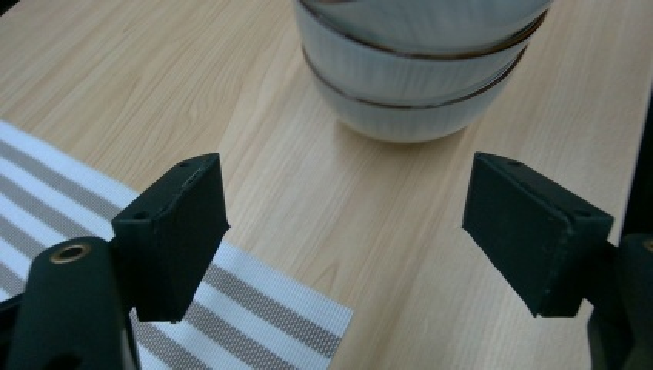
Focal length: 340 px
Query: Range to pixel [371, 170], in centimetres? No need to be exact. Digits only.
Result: 21
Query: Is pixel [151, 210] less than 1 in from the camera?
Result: no
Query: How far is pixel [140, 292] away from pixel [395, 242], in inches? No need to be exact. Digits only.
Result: 5
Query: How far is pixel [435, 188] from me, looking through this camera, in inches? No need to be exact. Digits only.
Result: 8
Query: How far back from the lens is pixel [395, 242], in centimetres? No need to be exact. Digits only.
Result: 19
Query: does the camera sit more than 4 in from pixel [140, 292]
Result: no
